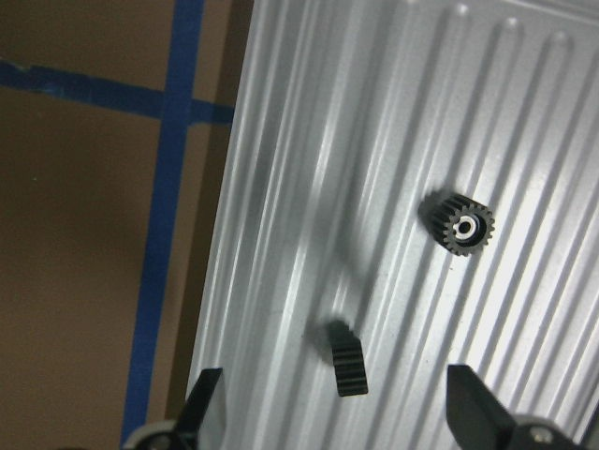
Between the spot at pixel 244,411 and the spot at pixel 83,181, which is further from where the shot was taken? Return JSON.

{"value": "spot at pixel 244,411"}

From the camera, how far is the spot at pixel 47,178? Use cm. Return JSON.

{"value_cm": 16.3}

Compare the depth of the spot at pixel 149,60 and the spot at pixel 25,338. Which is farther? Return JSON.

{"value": "spot at pixel 25,338"}

